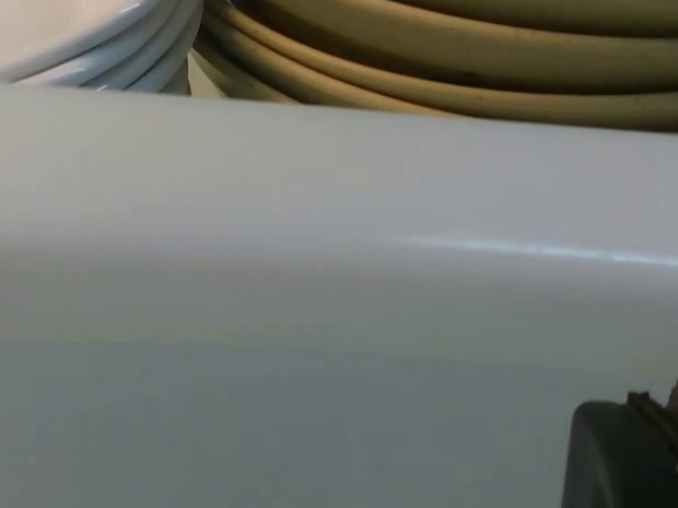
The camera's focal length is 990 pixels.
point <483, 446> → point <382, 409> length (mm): 20
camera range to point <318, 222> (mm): 142
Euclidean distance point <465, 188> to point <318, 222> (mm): 24
